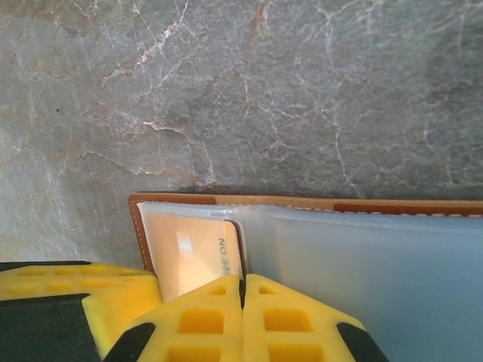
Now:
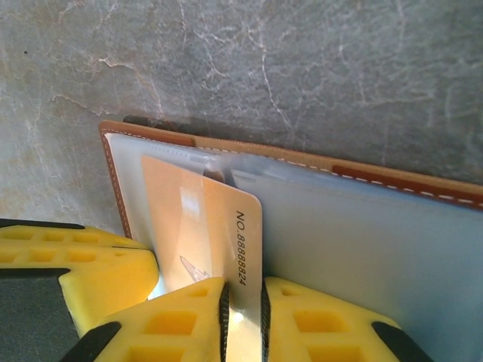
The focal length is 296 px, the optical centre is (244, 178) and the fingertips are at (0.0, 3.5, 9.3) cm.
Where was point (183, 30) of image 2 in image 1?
[245, 103]
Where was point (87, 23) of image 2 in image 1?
[135, 88]
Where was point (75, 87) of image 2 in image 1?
[112, 146]
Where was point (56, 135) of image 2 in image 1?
[81, 189]
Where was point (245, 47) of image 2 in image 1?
[317, 124]
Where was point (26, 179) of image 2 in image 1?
[38, 229]
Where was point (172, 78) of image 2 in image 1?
[229, 145]
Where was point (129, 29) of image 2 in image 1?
[182, 97]
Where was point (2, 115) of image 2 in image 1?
[19, 166]
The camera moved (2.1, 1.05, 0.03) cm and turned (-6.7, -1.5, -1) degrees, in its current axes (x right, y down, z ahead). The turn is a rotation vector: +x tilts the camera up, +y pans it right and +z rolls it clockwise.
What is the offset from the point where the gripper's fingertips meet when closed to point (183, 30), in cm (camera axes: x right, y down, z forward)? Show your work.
Match in image 1: (245, 103)
Lens distortion: small
Corrected for the turn = (245, 103) rotated by (6.7, 1.5, 1) degrees = (255, 65)
Shift in x = 255 − 183 = 72 px
Pixels from centre = 255 − 244 = 11 px
Depth = (focal length × move right − pixels from centre × move ahead) ÷ shift = (296 × 2.1 − 11 × 0.03) ÷ 72 = (621.6 − 0.33) ÷ 72 = 621.27 ÷ 72 = 8.6 cm
Right of the camera = (x − centre x) × depth ÷ focal length = (183 − 244) × 8.6 ÷ 296 = -1.8 cm
Down from the camera = (y − centre y) × depth ÷ focal length = (30 − 178) × 8.6 ÷ 296 = -4.3 cm
From the fingertips = (right, down, depth) − fingertips = (-1.8, -4.3, 8.6) − (0.0, 3.5, 9.3) = (-1.8, -7.8, -0.7) cm
Is that point where the fingertips would close? no
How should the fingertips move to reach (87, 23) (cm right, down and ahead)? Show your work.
Match in image 1: (135, 88)
Lens distortion: small
Corrected for the turn = (135, 88) rotated by (6.7, 1.5, 1) degrees = (141, 48)
Shift in x = 141 − 87 = 54 px
Pixels from centre = 141 − 244 = -103 px
Depth = (focal length × move right − pixels from centre × move ahead) ÷ shift = (296 × 2.1 − (-103) × 0.03) ÷ 54 = (621.6 − (-3.09)) ÷ 54 = 624.69 ÷ 54 = 11.6 cm
Right of the camera = (x − centre x) × depth ÷ focal length = (87 − 244) × 11.6 ÷ 296 = -6.2 cm
Down from the camera = (y − centre y) × depth ÷ focal length = (23 − 178) × 11.6 ÷ 296 = -6.1 cm
From the fingertips = (right, down, depth) − fingertips = (-6.2, -6.1, 11.6) − (0.0, 3.5, 9.3) = (-6.2, -9.6, 2.3) cm
Is that point where the fingertips would close? no
